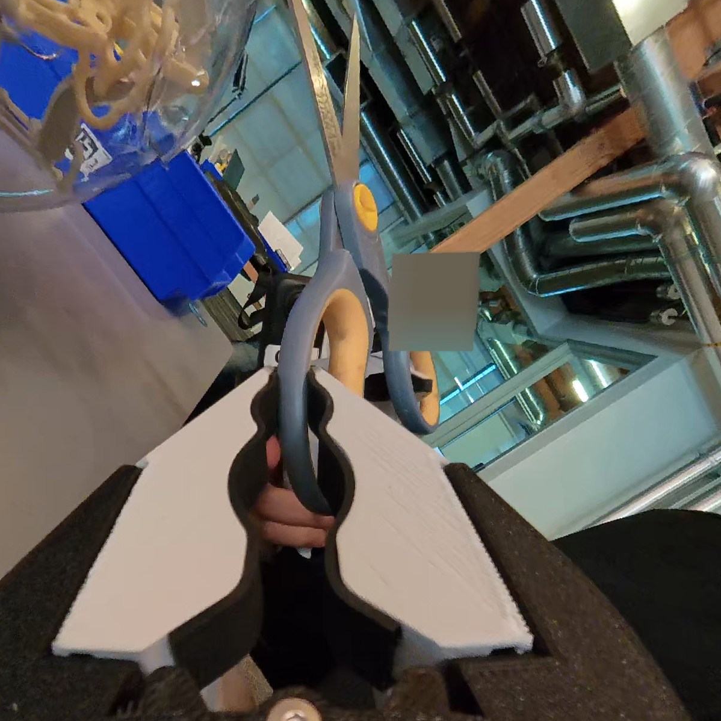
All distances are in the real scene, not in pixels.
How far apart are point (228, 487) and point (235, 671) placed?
15.4cm

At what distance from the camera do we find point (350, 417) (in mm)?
109

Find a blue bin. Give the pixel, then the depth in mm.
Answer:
[170,228], 432 mm

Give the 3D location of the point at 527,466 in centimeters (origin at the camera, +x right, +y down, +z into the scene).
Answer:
(99.9, 67.8, 309.9)

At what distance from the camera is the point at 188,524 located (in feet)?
0.248

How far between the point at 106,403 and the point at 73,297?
0.087m

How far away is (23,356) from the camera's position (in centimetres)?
19.0

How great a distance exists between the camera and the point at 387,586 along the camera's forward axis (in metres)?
0.069

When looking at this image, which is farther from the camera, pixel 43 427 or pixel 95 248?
pixel 95 248

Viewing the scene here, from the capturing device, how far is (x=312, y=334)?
0.440ft

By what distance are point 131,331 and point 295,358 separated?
0.247m

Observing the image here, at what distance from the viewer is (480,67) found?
175.48 inches

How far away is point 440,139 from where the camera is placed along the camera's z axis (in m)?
5.391

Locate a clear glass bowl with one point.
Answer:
(219,28)

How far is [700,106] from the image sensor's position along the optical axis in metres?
2.713

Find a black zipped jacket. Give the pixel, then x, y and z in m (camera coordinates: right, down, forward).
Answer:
(720, 622), at (0.172, 0.130, 0.247)

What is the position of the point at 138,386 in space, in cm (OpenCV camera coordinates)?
(-13.6, 1.6, 27.8)

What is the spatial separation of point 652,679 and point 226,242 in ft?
1.431
